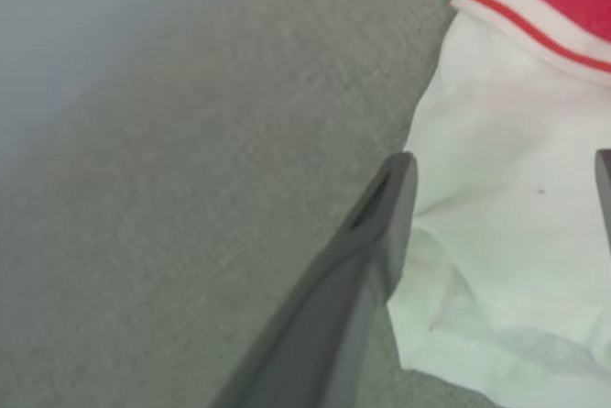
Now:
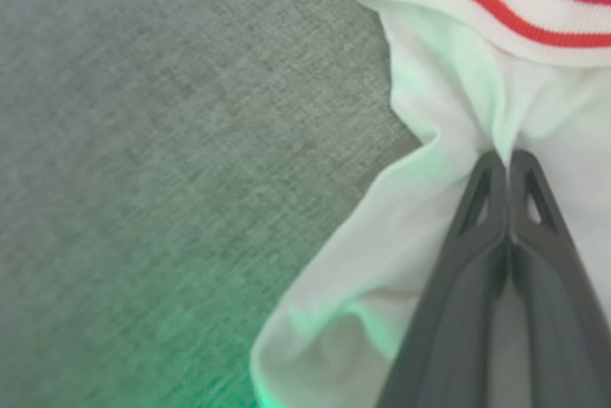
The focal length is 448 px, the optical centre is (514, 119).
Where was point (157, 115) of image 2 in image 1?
[331, 100]
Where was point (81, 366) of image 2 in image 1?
[295, 223]
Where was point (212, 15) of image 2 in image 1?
[359, 42]
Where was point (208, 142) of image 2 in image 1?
[357, 118]
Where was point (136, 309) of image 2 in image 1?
[321, 199]
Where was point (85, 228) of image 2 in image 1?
[297, 156]
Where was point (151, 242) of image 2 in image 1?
[329, 167]
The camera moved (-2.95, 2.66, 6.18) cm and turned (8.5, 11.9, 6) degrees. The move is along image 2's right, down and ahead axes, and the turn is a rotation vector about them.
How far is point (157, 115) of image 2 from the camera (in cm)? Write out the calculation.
Match in image 1: (331, 100)
Lens distortion: too large to triangulate
Depth by eye ≈ 9.0 cm
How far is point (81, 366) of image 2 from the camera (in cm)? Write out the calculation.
Match in image 1: (295, 223)
Lens distortion: too large to triangulate
Depth by eye ≈ 7.7 cm
